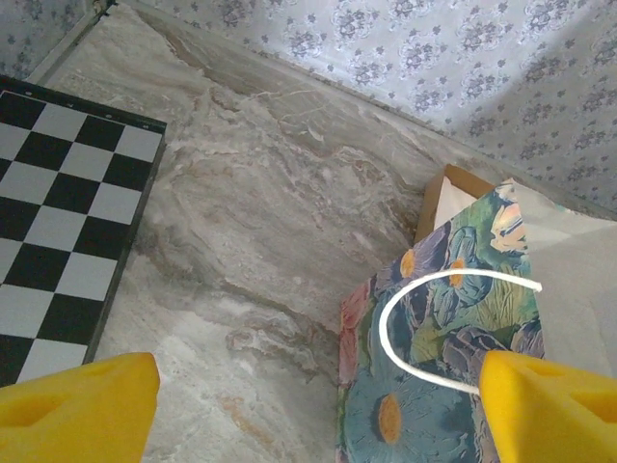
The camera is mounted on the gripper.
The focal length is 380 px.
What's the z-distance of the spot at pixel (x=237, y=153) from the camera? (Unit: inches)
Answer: 20.1 inches.
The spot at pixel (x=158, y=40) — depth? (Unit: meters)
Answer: 0.551 meters.
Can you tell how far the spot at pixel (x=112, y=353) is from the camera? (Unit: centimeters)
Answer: 35.7 centimeters.
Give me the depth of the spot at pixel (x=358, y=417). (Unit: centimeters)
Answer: 35.4 centimeters.
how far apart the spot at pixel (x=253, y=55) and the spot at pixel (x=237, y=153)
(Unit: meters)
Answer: 0.203 meters.
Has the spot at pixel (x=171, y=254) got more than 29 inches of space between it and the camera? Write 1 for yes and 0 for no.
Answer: 0
